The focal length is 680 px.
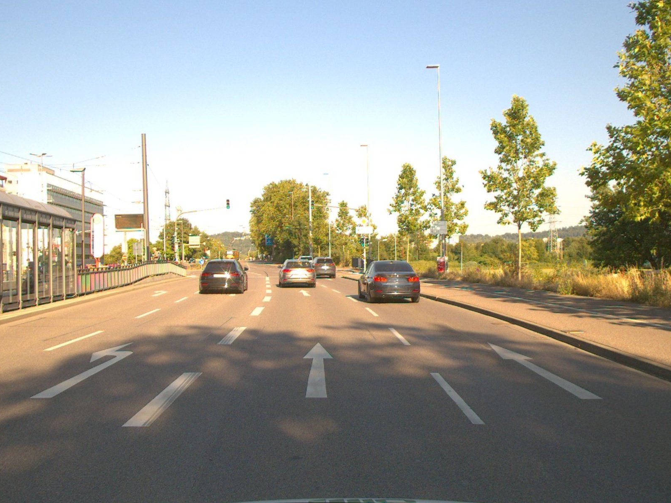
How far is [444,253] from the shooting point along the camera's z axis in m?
40.5

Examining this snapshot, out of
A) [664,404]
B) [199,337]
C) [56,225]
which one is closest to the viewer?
[664,404]

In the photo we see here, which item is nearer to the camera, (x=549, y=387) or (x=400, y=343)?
(x=549, y=387)

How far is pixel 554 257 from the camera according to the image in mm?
48731

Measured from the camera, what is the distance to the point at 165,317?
17340 mm

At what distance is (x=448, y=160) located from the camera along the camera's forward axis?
1768 inches

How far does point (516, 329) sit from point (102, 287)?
18853 mm

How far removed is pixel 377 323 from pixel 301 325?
184 centimetres

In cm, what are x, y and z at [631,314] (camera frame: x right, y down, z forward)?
(660, 135, 1521)

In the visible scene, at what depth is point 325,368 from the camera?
9.59 meters

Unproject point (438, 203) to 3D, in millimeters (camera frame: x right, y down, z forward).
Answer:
(6776, -3009, 44705)

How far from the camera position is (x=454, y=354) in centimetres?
1099

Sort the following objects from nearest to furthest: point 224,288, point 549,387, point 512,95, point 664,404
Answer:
point 664,404 → point 549,387 → point 224,288 → point 512,95

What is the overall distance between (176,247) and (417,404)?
183 ft

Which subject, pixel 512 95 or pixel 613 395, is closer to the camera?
pixel 613 395

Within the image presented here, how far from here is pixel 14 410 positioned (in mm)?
6890

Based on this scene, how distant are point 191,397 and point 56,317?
1165cm

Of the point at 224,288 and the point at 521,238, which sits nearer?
the point at 224,288

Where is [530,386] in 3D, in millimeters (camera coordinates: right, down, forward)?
(2355, 1558, 8218)

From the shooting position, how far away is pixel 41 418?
6603 millimetres

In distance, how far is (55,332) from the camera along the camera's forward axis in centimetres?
1403

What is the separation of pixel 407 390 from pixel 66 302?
16472mm

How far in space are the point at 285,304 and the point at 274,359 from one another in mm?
12082
